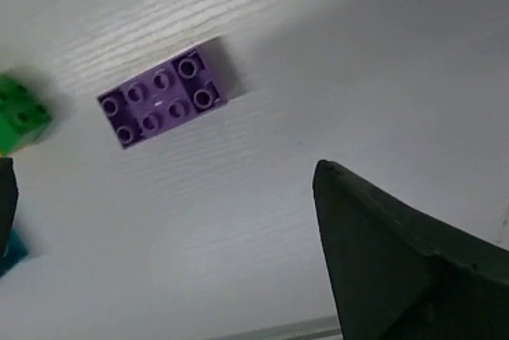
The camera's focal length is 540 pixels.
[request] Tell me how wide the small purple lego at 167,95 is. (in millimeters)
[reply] 29 mm
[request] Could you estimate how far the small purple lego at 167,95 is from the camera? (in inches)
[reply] 10.4 in
